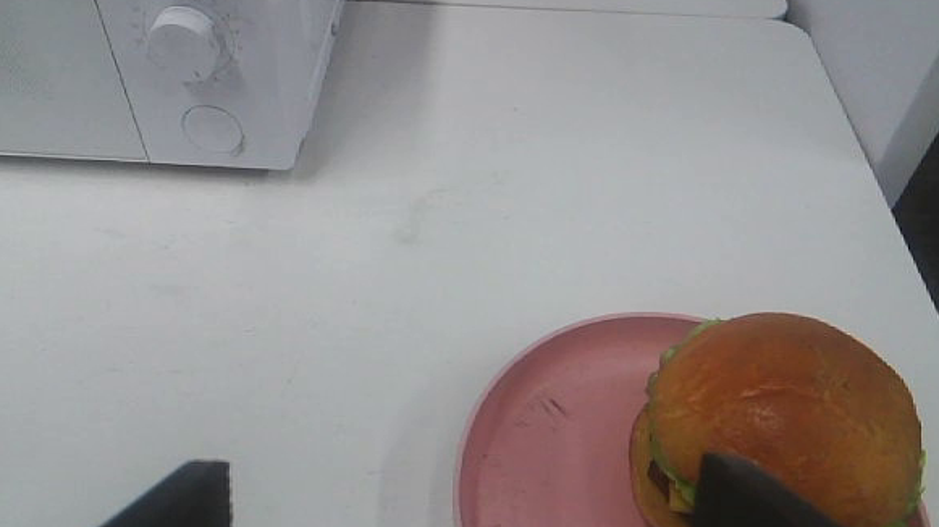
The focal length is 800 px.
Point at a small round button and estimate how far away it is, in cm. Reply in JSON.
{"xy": [212, 128], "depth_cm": 49.7}
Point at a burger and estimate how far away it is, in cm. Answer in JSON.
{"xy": [776, 390], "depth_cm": 28.9}
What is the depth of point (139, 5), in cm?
43.6
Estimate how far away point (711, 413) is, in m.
0.296
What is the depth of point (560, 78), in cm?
62.1
